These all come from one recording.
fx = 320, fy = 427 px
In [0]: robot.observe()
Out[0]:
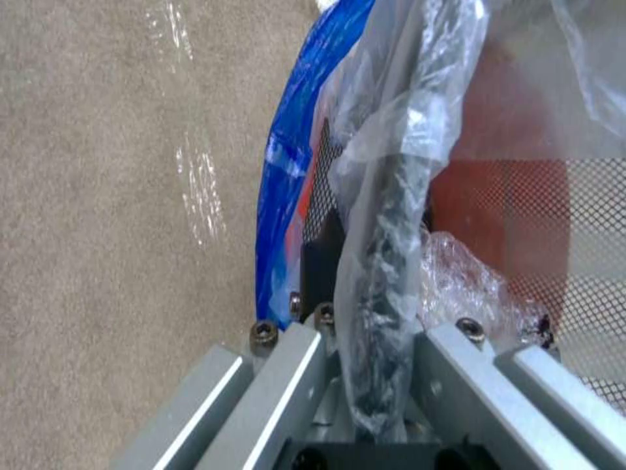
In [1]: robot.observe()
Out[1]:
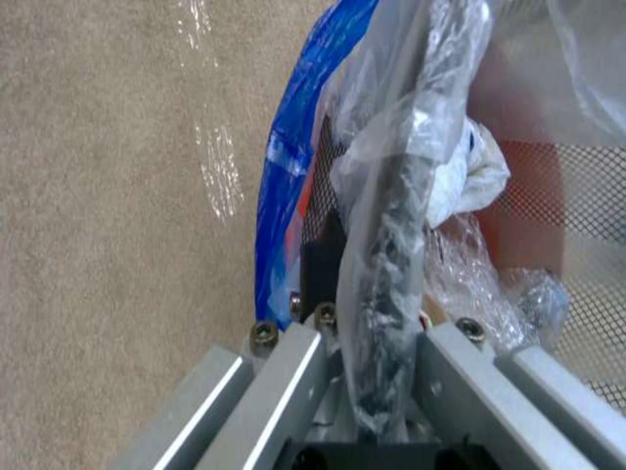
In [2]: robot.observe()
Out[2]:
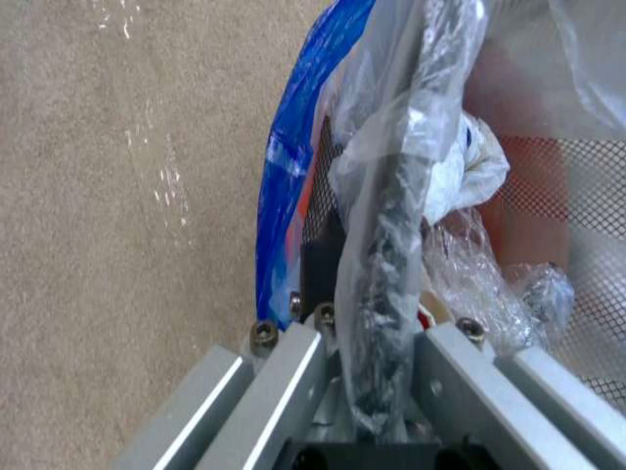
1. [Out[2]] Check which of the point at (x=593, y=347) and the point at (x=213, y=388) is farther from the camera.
the point at (x=593, y=347)
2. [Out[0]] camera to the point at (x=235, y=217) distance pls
around 0.390m
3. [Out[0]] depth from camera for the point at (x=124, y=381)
around 0.333m
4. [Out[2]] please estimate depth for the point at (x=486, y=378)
around 0.071m
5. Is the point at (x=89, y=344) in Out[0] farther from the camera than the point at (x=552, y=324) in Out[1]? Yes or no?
yes
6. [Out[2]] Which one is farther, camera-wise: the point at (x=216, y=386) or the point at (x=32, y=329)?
the point at (x=32, y=329)
